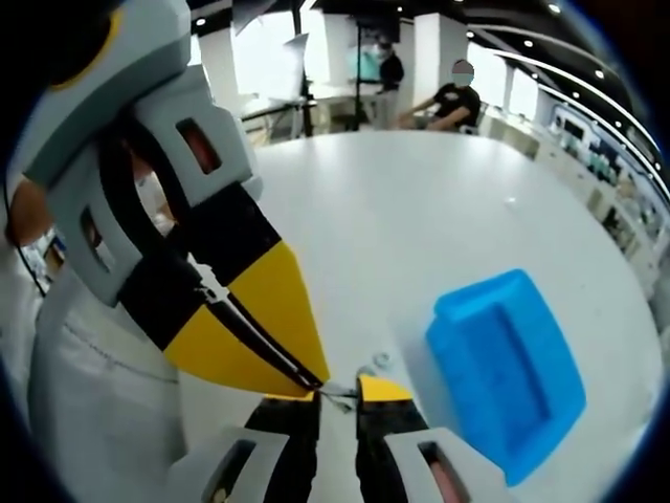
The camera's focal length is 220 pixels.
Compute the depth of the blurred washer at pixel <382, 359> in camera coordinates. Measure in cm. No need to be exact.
About 18 cm

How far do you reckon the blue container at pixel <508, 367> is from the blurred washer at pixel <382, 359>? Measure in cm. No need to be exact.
About 14 cm

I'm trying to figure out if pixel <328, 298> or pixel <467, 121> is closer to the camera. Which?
Pixel <328, 298>

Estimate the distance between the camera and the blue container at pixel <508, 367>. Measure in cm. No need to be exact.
About 16 cm

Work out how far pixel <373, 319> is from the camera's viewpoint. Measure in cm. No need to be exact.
About 21 cm

